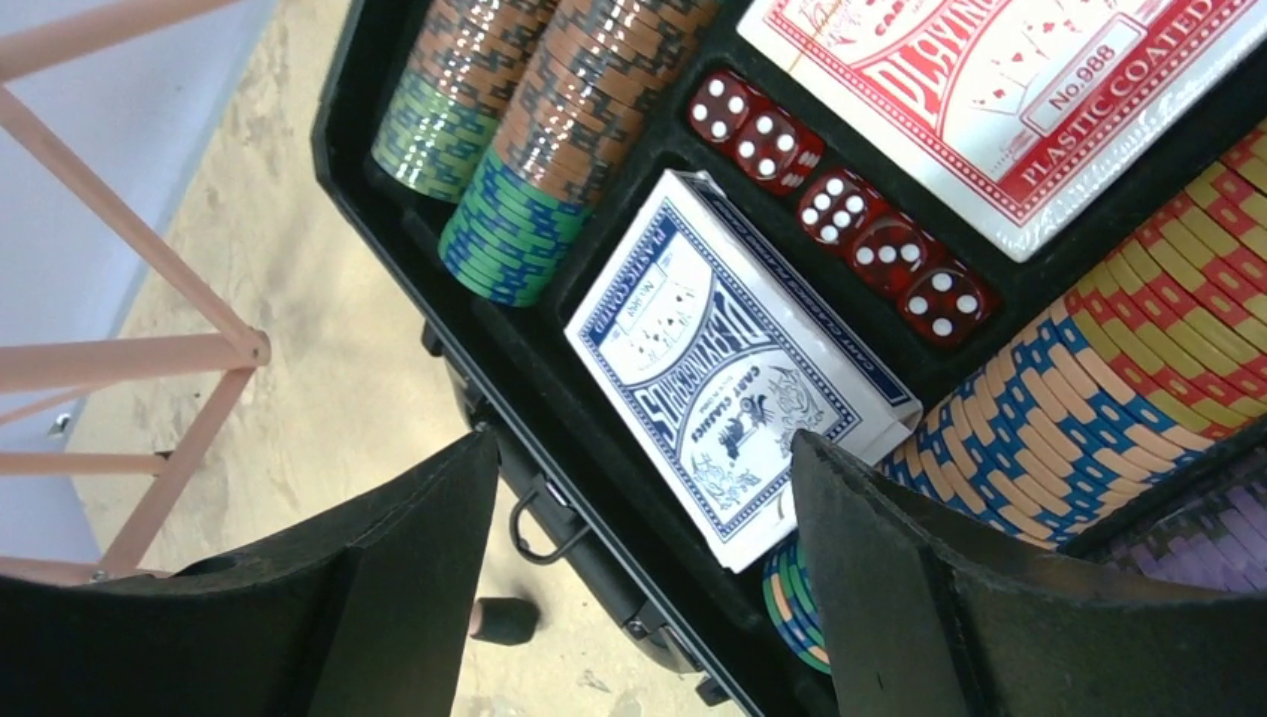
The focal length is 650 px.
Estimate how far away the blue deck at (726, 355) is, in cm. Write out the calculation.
Actual size ≈ 6.6 cm
Edges: (636, 439), (809, 280)
Size in the image = √((809 − 636)² + (439 − 280)²) = 235 px
Depth = focal length × actual size / size in the image = 650 × 6.6 / 235 = 18.3 cm
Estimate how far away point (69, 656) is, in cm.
4.4
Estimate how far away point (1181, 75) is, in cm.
11.8
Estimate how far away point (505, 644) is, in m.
0.280
